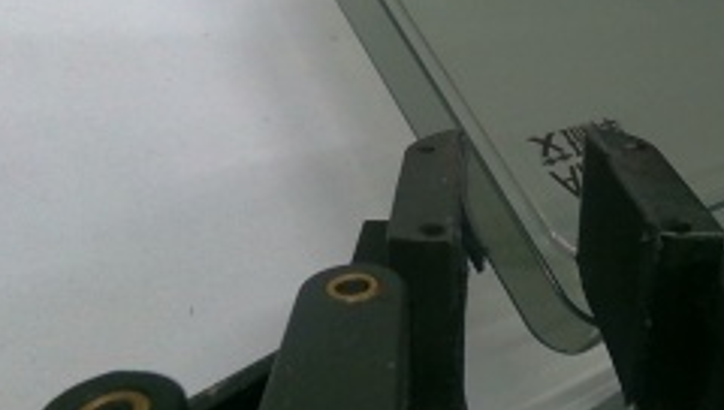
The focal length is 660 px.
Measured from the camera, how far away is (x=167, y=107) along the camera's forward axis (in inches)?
5.35

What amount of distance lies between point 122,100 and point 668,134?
13.7 cm

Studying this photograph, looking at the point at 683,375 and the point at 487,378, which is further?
the point at 487,378

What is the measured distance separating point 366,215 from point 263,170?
0.87 inches

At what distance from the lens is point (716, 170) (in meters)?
0.169

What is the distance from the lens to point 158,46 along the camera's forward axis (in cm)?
14.4

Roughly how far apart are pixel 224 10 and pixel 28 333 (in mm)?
83

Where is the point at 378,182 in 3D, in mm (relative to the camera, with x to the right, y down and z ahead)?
(4, -5, 139)

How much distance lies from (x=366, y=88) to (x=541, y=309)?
73 mm

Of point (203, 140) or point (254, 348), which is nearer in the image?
point (254, 348)

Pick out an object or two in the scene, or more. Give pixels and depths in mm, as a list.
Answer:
- lid (635, 43): 194 mm

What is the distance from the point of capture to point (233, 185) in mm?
129

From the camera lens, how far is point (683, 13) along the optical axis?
0.213 metres

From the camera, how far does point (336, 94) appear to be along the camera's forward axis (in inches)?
5.87

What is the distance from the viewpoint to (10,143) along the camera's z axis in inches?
4.84

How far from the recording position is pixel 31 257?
11.3 centimetres

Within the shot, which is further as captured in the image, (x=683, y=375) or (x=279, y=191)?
(x=279, y=191)

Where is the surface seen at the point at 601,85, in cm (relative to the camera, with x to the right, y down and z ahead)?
(6.8, -3.4, 17.7)
